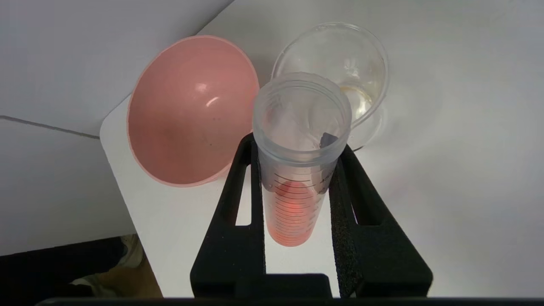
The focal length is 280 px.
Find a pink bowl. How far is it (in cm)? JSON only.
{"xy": [197, 86], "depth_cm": 32.3}
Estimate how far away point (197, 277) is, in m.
0.07
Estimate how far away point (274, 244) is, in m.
0.29
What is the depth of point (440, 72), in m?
0.26
